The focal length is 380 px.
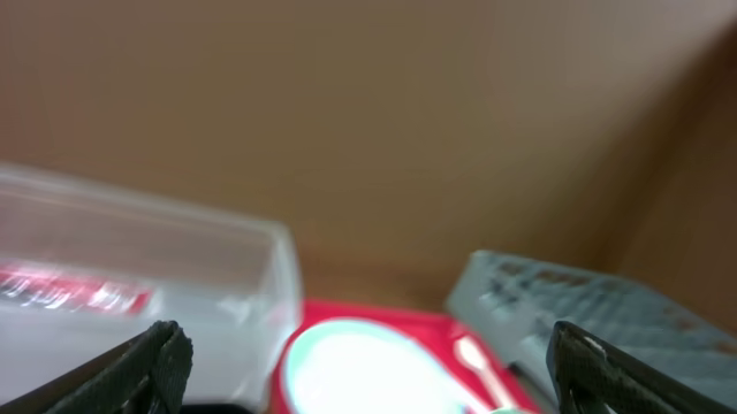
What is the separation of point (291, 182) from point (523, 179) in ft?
1.53

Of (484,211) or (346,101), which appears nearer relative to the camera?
(346,101)

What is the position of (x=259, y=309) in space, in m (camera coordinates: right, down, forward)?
(-0.122, 0.113, 0.414)

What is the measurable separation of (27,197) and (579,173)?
904 mm

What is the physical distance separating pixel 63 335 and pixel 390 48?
1.735 ft

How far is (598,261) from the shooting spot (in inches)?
37.54

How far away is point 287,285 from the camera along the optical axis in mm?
328

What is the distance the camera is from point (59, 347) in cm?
30.4

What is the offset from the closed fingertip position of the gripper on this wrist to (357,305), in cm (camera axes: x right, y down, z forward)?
(-1.6, 10.4, 43.2)

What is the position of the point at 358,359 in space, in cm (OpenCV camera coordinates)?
(-1.2, 17.0, 41.9)

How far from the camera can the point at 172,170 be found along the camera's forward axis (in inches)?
21.47

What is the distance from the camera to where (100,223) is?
1.207 feet

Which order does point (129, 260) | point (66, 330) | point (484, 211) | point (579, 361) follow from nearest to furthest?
point (579, 361), point (66, 330), point (129, 260), point (484, 211)

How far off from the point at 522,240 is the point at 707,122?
1.674 ft

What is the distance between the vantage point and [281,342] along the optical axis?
273 mm

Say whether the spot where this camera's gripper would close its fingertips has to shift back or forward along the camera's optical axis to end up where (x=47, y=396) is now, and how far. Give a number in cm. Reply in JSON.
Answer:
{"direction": "back", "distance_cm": 3.6}

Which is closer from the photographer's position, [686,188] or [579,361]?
[579,361]

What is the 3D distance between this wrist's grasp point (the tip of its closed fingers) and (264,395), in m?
0.28

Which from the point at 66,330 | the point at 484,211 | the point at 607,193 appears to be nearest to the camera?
the point at 66,330

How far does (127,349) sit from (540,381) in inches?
19.29

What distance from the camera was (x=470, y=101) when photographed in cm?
65.4

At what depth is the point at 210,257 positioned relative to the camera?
412mm

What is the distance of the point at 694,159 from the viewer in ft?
2.82

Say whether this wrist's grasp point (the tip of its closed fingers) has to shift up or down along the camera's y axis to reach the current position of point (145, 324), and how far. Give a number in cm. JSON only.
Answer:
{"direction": "down", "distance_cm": 7.9}

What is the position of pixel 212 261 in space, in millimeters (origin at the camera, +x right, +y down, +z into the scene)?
(-175, 60, 415)

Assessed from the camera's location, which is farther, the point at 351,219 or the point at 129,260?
the point at 351,219
